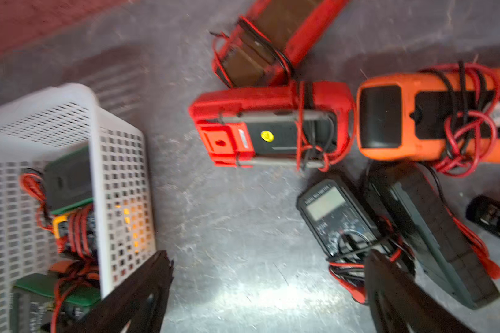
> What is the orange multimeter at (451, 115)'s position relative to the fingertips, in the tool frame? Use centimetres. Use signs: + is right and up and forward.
16.2, 3.0, 11.0
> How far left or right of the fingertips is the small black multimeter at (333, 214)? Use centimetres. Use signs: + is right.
7.1
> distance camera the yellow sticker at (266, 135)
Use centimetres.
21.9
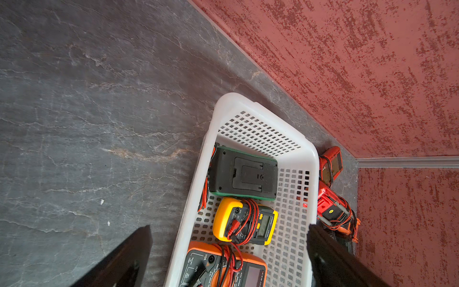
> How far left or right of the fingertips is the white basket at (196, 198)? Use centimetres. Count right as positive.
-3.5
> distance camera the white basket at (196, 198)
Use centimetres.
18.0
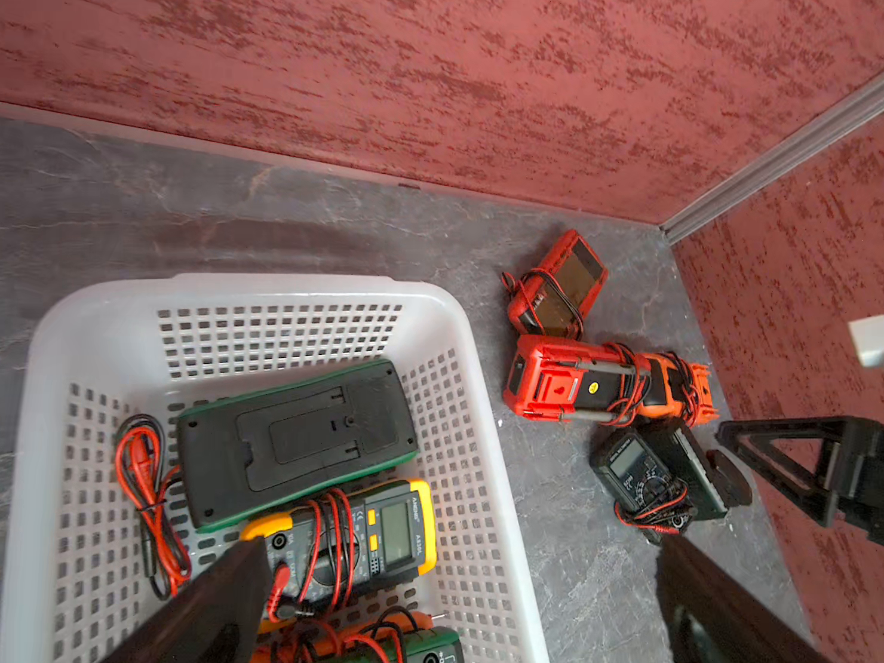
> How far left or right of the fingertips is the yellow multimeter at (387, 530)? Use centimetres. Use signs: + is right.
-5.5
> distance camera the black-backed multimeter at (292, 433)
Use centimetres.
30.2
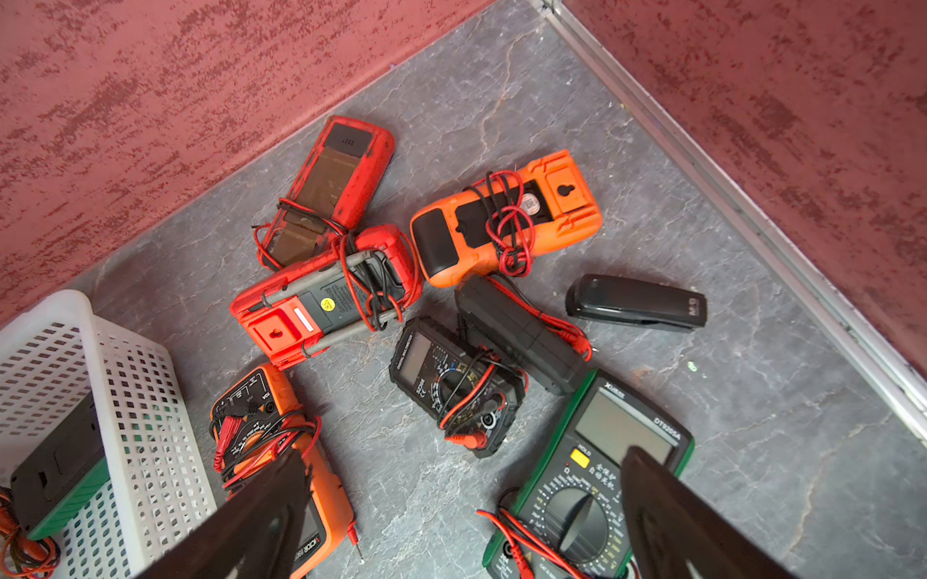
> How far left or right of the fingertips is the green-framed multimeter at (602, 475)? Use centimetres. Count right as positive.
10.7
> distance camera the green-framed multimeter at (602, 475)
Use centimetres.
24.4
